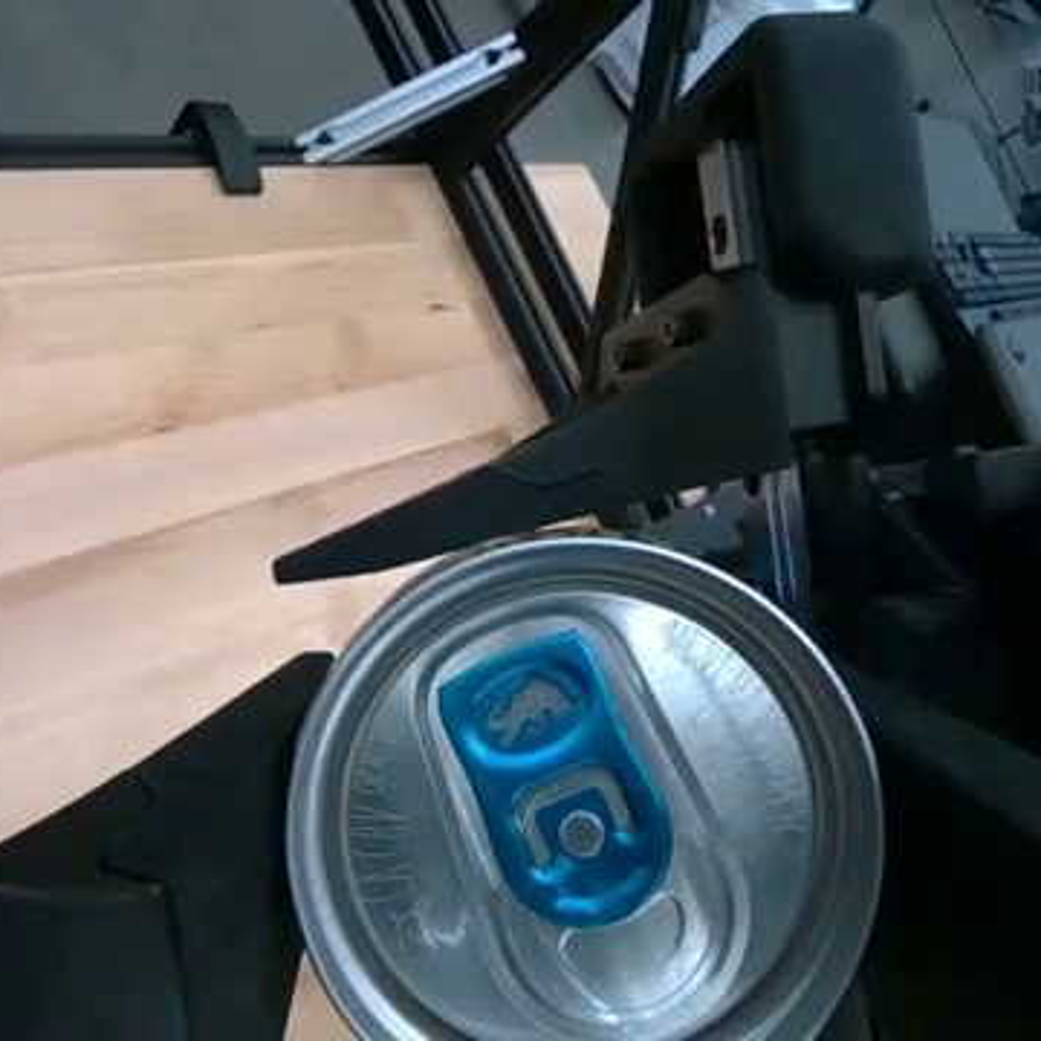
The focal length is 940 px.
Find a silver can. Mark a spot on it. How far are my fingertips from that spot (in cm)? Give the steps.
Where the fingertips would meet: at (571, 685), depth ≈ 10.9 cm
Silver can: at (588, 790), depth ≈ 8.0 cm
Ahead = object depth - fingertip depth = 8.0 - 10.9 = -2.9 cm
Right of the fingertips ≈ -0.1 cm
Down from the fingertips ≈ 0.4 cm
Total distance = √(ahead² + right² + down²) = √((-2.9)² + (-0.1)² + 0.4²) = 2.9 cm
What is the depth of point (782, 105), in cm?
12.9
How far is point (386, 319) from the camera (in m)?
0.590
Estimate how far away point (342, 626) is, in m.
0.494
